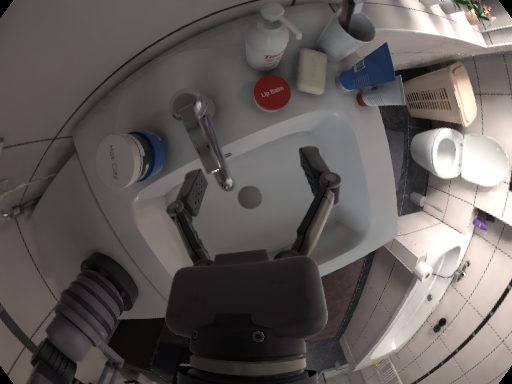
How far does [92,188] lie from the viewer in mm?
319

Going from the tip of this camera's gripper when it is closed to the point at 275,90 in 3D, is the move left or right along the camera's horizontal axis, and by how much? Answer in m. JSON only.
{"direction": "right", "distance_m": 0.033}

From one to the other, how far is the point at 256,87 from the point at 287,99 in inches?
1.95

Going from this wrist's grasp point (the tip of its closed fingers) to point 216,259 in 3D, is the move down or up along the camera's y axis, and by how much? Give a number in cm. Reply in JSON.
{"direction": "down", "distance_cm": 3.9}

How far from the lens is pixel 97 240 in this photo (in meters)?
0.371

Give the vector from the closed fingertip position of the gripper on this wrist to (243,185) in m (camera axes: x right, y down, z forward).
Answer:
(-0.026, -0.002, 0.310)

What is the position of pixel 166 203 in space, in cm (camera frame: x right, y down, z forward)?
(-22.2, 2.9, 42.6)

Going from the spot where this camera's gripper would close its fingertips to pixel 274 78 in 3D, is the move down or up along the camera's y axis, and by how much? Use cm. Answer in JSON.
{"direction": "up", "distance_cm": 15.6}

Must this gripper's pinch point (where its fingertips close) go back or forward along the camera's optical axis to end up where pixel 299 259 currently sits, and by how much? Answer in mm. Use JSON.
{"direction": "back", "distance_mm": 73}

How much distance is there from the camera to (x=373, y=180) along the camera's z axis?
336mm

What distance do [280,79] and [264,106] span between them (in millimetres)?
51

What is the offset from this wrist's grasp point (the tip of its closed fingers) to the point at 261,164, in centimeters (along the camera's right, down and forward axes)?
(1.7, -5.0, 29.7)

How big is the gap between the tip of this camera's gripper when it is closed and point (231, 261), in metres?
0.076

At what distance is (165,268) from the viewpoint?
0.383 meters

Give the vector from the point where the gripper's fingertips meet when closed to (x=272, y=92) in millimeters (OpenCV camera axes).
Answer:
(28, -134, 120)

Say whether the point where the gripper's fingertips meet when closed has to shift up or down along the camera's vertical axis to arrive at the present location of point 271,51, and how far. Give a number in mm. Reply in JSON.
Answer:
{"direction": "up", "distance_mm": 168}

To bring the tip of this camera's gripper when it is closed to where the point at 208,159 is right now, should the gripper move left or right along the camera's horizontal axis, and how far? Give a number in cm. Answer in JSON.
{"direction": "left", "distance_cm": 5.3}

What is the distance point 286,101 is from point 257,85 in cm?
5.0

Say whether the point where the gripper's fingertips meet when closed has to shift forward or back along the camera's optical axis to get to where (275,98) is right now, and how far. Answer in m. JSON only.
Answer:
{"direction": "forward", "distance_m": 0.123}

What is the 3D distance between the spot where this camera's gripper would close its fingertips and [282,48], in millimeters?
192
